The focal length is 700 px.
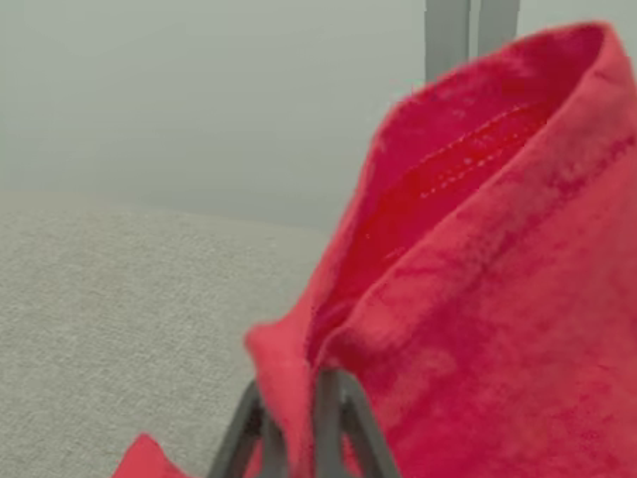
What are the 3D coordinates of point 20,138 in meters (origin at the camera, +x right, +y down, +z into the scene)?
(-0.412, -0.138, 0.964)

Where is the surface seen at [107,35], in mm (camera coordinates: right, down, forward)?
(-239, -228, 810)

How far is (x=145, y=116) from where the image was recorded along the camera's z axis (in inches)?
33.50

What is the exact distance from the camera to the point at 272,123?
2.570 feet

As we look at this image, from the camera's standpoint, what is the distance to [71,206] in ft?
1.83

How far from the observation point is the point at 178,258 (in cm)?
46.1

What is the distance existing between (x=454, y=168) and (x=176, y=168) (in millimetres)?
774

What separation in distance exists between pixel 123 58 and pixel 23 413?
0.56 meters

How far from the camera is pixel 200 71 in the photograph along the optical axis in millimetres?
786

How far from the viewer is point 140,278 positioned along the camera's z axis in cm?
44.0

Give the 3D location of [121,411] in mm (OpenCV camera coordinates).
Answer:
(-99, 86, 338)

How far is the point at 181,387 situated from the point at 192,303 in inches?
2.88

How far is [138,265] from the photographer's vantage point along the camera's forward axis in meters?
0.46

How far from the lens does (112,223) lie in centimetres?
51.9

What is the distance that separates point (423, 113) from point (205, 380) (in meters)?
0.25

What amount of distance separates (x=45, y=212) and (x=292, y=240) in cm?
21.5

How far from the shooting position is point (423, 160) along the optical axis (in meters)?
0.14
